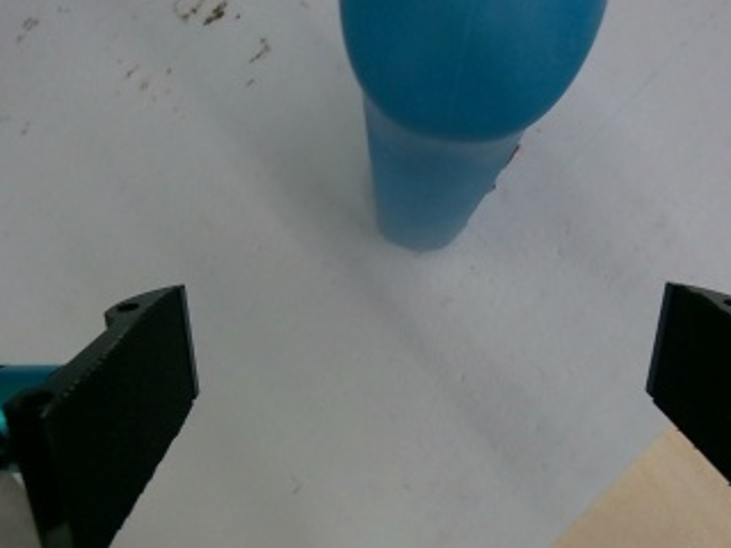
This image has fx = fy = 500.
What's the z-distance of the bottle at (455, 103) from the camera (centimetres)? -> 9.1 centimetres.
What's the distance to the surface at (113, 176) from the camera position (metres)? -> 0.259 metres.
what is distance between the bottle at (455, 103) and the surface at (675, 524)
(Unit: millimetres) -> 246 millimetres.
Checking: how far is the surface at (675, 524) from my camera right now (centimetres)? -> 23.5 centimetres.
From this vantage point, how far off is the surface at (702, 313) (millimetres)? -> 85 millimetres.
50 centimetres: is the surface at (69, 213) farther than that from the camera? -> No.
